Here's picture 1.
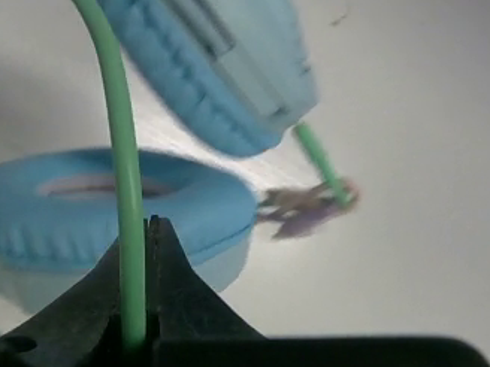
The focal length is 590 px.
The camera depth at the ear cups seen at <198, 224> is 22.7cm.
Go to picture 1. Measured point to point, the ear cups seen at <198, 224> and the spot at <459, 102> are 38.7cm apart.
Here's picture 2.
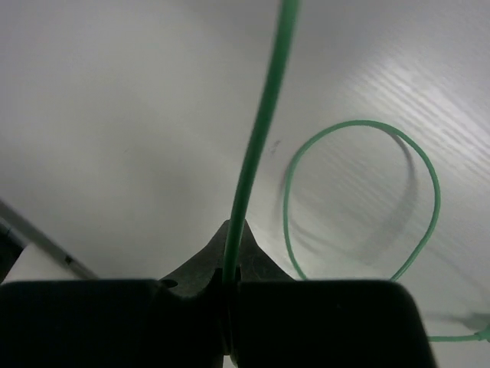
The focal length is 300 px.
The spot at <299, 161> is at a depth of 22.3cm.
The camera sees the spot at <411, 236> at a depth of 22.1cm.
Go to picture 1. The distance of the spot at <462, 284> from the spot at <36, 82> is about 38.8cm.
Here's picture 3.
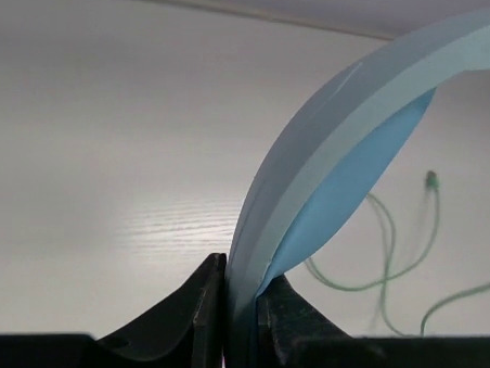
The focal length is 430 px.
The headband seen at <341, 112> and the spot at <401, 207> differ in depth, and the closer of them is the headband seen at <341, 112>.
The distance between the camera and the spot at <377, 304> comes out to 54.8cm.
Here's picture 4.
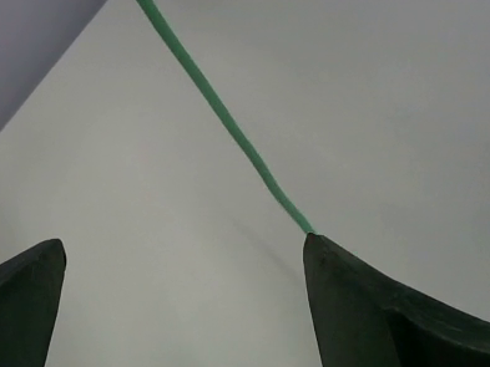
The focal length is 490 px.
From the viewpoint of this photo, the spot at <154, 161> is 38.0cm away.
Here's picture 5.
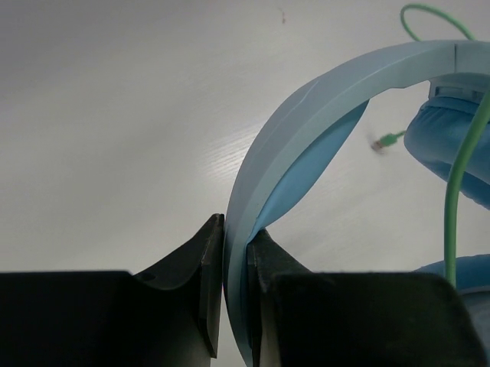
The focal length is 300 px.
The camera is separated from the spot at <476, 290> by 15.7cm.
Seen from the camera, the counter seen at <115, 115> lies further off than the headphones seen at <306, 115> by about 29.4cm.
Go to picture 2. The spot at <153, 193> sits 24.4cm from the camera.
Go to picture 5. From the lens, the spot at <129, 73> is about 40.0cm away.
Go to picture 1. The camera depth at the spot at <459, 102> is 54.3cm.
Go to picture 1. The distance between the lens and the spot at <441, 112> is 53.5cm.
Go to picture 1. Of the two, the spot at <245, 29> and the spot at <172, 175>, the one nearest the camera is the spot at <245, 29>.
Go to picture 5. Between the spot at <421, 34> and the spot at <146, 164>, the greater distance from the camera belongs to the spot at <421, 34>.
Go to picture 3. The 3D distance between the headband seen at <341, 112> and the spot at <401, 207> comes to 56.0cm.
